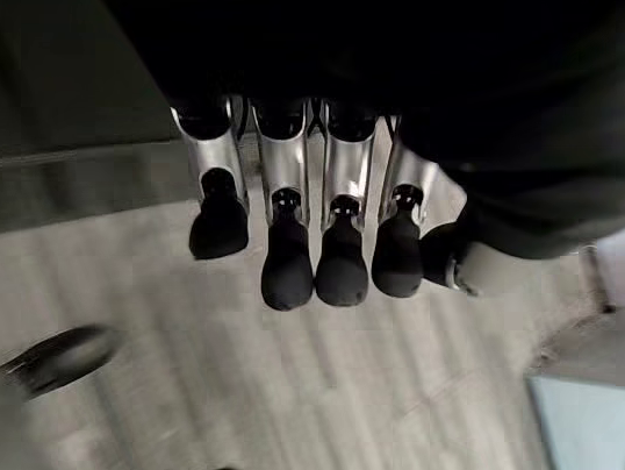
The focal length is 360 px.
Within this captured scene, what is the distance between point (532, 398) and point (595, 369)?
0.624ft

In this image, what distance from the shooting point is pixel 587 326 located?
1.127 m

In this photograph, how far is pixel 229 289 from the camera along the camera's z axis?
69.6 centimetres

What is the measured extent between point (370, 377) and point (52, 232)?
673mm

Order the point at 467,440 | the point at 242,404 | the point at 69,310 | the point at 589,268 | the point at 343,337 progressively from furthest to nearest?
1. the point at 589,268
2. the point at 467,440
3. the point at 343,337
4. the point at 242,404
5. the point at 69,310

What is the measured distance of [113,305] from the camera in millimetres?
603

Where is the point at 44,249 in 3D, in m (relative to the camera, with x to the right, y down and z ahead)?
(-0.415, 0.024, 0.583)

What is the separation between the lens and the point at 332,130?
126 millimetres

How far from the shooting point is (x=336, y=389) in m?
0.769

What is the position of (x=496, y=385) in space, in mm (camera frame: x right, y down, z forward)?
(539, 441, 1025)

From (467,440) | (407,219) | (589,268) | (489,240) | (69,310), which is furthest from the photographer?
(589,268)

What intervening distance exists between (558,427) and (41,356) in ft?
3.929

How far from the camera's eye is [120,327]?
60.2 cm

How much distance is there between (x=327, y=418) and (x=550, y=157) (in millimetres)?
792

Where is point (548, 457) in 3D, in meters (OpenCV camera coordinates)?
(0.679, 0.640, 0.985)

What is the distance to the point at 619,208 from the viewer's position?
0.233 ft

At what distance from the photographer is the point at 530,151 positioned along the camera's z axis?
0.063 metres

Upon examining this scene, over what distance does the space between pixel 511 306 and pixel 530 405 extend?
290 mm

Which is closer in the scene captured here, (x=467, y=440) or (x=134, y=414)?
(x=134, y=414)

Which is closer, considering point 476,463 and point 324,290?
point 324,290

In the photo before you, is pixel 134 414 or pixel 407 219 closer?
pixel 407 219

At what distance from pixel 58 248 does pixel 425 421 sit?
0.862 m

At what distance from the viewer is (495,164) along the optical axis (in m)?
0.069
